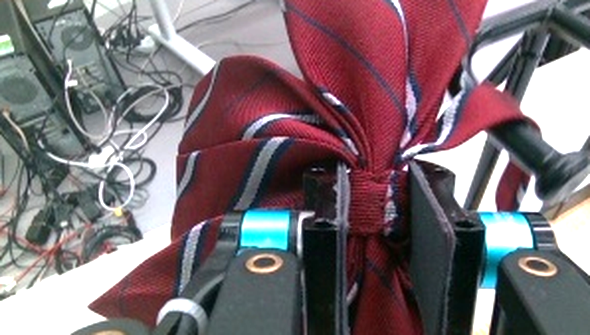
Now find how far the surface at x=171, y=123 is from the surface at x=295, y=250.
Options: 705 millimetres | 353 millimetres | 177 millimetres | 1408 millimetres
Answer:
1408 millimetres
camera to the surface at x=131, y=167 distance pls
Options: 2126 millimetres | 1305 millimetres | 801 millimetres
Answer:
1305 millimetres
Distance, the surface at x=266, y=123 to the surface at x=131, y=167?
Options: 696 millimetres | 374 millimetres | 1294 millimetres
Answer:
1294 millimetres
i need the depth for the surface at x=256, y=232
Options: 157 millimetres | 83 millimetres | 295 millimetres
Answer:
83 millimetres
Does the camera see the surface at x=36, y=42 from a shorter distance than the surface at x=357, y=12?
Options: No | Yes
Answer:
No
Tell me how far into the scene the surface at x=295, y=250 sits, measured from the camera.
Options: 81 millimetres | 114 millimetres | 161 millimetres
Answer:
81 millimetres
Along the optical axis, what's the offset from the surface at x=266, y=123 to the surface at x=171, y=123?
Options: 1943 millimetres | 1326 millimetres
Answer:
1326 millimetres
